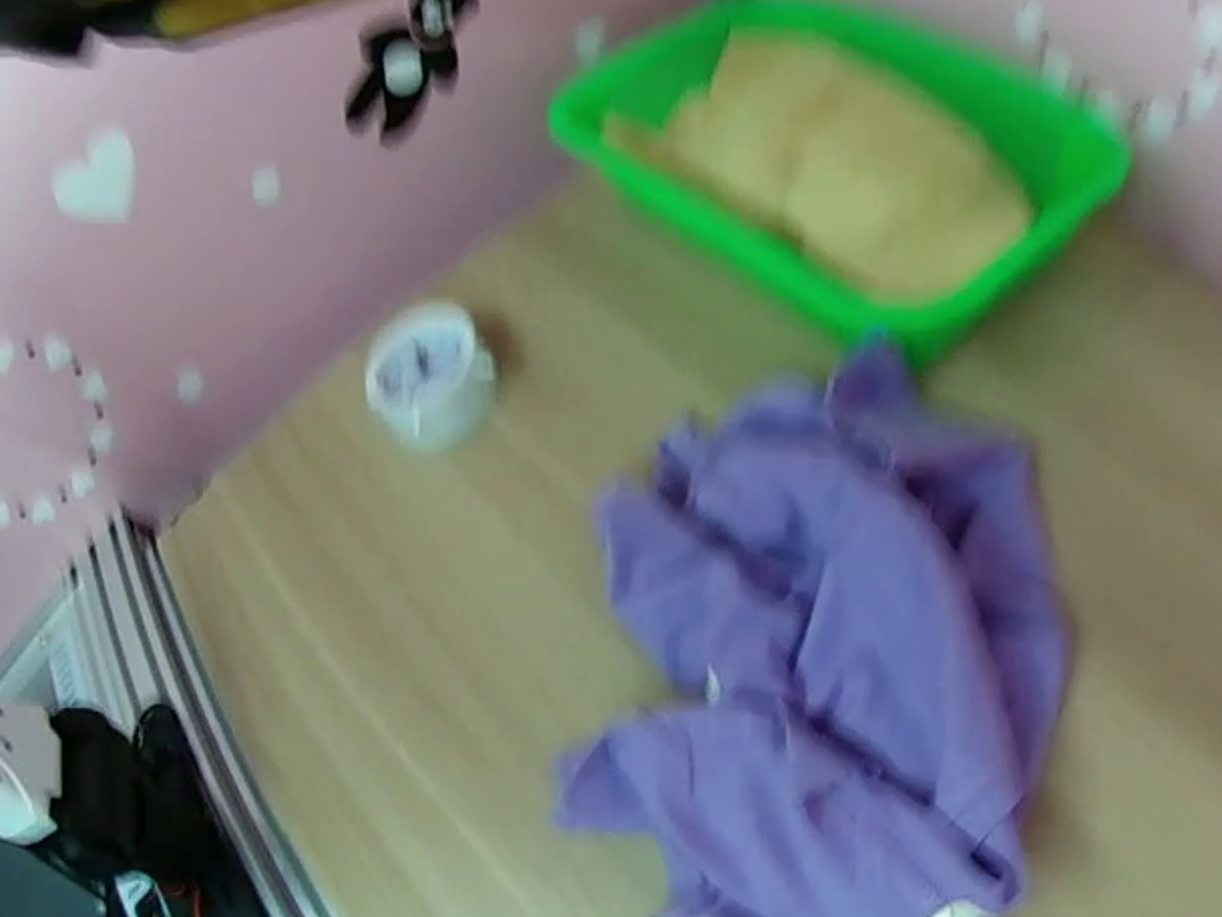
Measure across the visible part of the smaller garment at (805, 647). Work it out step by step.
Real size ~ 22.3 cm
Endpoints: (622, 620), (1063, 687)
Size in the image = sqrt((1063 - 622)**2 + (687 - 620)**2) = 446 px
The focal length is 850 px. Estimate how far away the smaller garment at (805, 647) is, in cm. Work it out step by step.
Distance from the camera = focal length * real size / size in the image = 850 * 22.3 / 446 = 42.5 cm
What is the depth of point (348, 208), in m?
0.584
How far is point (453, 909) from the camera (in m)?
0.404
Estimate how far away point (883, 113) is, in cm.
54.2
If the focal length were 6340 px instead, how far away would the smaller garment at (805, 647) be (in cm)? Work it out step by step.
Distance from the camera = focal length * real size / size in the image = 6340 * 22.3 / 446 = 317.0 cm
